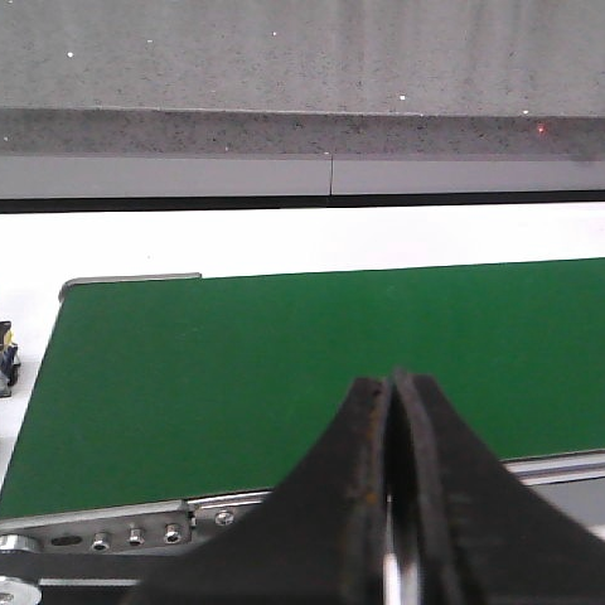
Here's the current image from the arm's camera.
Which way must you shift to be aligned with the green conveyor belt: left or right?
left
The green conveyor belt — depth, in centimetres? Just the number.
32.1
